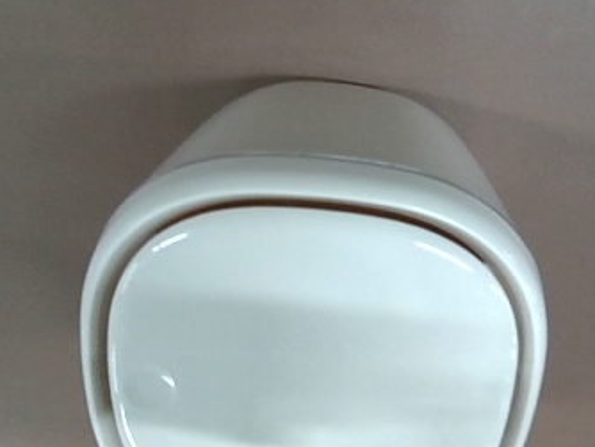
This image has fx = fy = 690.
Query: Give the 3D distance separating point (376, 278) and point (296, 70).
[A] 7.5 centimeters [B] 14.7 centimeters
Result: [B] 14.7 centimeters
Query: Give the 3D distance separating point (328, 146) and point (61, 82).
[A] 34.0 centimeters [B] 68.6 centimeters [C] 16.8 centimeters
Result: [C] 16.8 centimeters
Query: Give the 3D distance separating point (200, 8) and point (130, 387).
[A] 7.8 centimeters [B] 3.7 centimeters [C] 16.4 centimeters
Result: [C] 16.4 centimeters
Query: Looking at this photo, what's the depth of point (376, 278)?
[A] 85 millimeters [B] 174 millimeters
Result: [B] 174 millimeters
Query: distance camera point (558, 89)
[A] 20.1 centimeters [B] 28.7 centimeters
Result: [B] 28.7 centimeters
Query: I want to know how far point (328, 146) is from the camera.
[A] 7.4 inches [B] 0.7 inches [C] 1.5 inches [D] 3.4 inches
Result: [A] 7.4 inches
